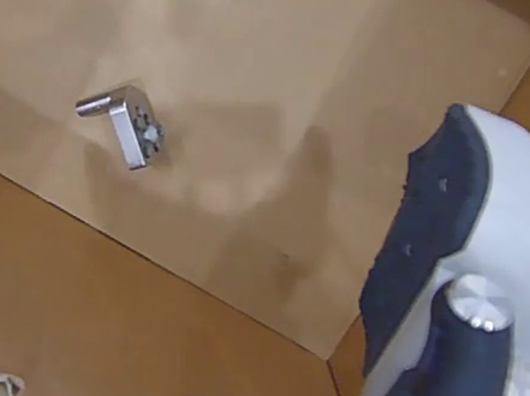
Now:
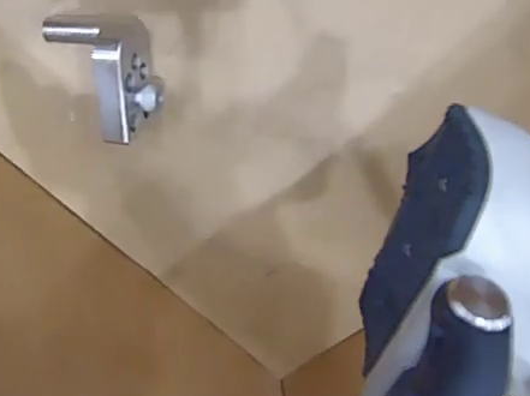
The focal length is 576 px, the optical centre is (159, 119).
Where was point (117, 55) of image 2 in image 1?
[124, 109]
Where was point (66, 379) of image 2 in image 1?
[129, 329]
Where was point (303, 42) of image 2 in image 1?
[246, 77]
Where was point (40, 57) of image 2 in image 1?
[79, 131]
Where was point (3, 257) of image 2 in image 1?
[73, 263]
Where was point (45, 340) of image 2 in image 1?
[110, 307]
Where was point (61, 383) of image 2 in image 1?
[126, 330]
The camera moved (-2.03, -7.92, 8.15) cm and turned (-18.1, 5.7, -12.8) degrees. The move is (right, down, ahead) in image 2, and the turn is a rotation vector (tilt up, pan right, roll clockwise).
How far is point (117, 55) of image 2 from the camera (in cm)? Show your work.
Match in image 1: (124, 109)
Lens distortion: small
Without the rotation = (124, 109) rotated by (18.1, -5.7, 12.8) degrees = (87, -95)
Parallax in y = -95 − 55 = -150 px
Pixels from centre = -95 − 119 = -214 px
Depth = (focal length × move down − pixels from centre × move ahead) / parallax = (576 × (-7.92) − (-214) × 8.15) / (-150) = (-4561.92 − (-1744.1)) / (-150) = -2817.82 / (-150) = 18.8 cm
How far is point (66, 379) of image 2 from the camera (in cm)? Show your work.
Match in image 1: (129, 329)
Lens distortion: small
Without the rotation = (129, 329) rotated by (18.1, -5.7, 12.8) degrees = (50, 124)
Parallax in y = 124 − 379 = -255 px
Pixels from centre = 124 − 119 = 5 px
Depth = (focal length × move down − pixels from centre × move ahead) / parallax = (576 × (-7.92) − 5 × 8.15) / (-255) = (-4561.92 − 40.75) / (-255) = -4602.67 / (-255) = 18.0 cm
